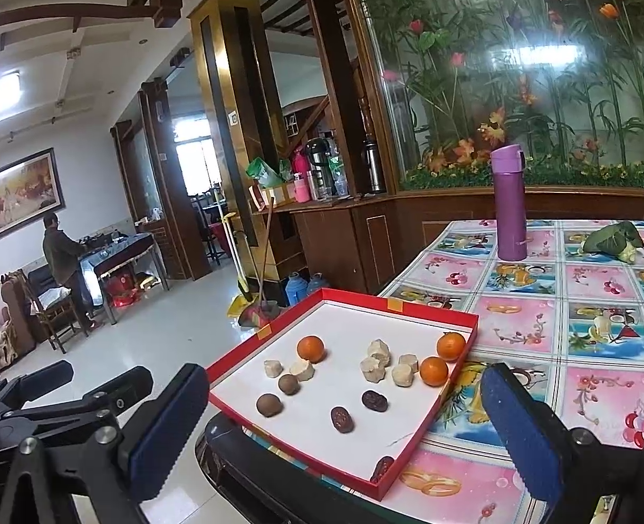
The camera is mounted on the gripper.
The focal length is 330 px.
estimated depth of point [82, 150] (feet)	12
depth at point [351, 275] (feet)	6
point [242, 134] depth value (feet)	7
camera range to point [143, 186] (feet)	14
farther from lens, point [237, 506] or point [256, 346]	point [256, 346]
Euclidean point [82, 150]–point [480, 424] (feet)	18
